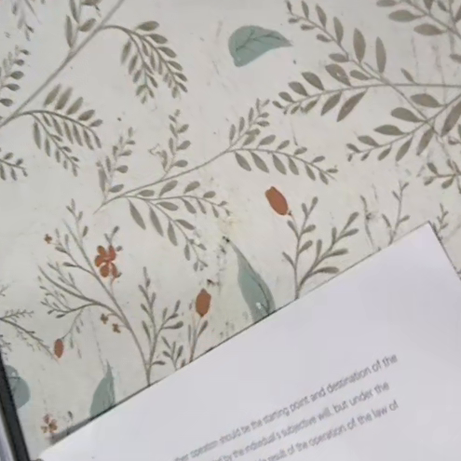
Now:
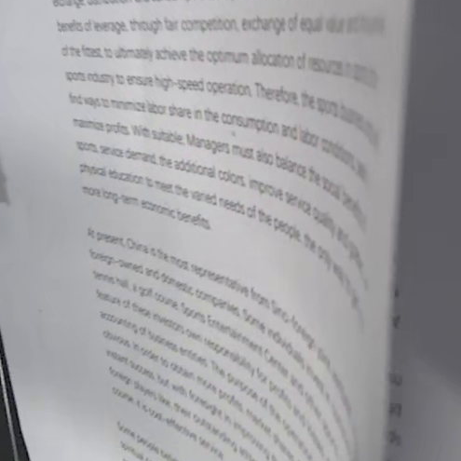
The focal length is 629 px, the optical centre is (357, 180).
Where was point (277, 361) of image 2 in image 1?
out of view
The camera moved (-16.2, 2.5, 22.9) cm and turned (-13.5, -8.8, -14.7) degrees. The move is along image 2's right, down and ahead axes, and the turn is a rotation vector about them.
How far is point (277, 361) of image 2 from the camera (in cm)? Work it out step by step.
In image 1: out of view, so can't triangulate
Depth ≈ 14.8 cm
